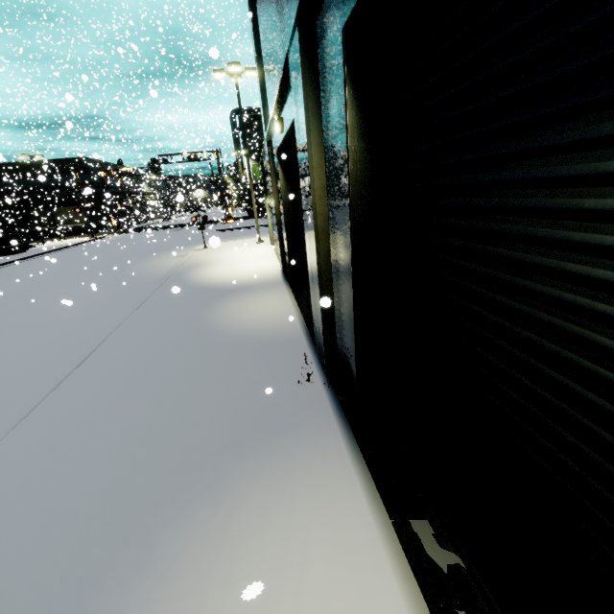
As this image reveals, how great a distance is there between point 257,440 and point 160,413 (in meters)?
1.78

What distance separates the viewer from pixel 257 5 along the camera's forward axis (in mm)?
9352

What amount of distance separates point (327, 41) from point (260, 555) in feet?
16.7

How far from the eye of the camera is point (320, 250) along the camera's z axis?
4477 mm

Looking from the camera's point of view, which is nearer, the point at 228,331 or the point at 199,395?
the point at 199,395

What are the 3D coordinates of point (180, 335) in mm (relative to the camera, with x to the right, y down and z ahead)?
(-3113, 698, 7574)

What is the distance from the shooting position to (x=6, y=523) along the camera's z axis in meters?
3.29

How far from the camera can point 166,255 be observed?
21.6 m

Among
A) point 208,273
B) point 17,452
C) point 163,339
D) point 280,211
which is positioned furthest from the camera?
point 208,273

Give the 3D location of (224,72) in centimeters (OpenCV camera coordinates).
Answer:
(-471, -1348, 1764)

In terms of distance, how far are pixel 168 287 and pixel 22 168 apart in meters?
52.5

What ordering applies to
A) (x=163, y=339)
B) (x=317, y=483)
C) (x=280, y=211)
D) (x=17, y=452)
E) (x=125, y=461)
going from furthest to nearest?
(x=280, y=211), (x=163, y=339), (x=17, y=452), (x=125, y=461), (x=317, y=483)

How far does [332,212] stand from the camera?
161 inches

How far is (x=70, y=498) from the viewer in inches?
138

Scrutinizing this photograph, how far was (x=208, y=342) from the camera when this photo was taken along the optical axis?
7078mm

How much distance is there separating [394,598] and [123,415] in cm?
436

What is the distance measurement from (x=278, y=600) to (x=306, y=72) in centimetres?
534

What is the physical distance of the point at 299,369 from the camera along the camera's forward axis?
558cm

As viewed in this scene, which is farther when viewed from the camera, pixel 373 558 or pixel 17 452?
pixel 17 452

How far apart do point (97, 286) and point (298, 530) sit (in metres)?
15.7

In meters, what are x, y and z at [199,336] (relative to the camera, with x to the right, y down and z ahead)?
(-2.61, 0.71, 7.43)

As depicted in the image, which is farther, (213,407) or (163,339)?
(163,339)

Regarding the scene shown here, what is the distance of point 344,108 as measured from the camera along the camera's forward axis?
3.03 meters
